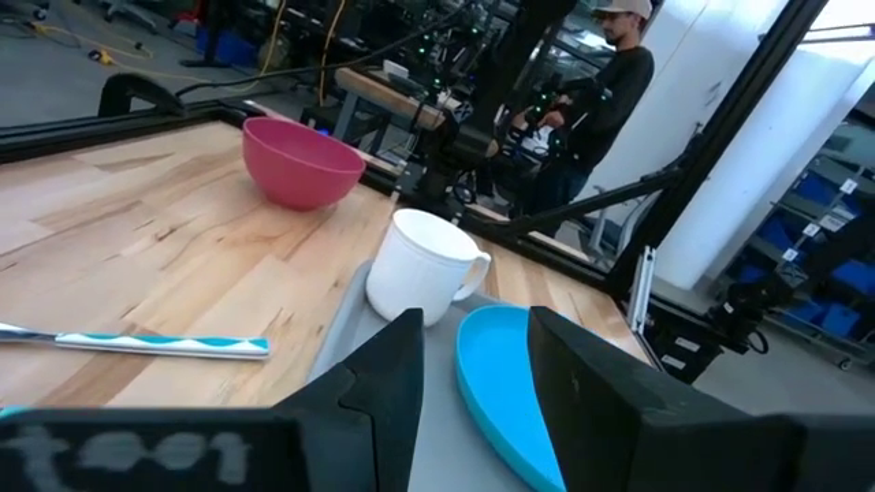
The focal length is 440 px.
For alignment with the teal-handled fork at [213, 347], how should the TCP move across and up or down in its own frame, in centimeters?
16.2 left, 10.6 down

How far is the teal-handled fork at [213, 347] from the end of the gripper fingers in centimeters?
24.9

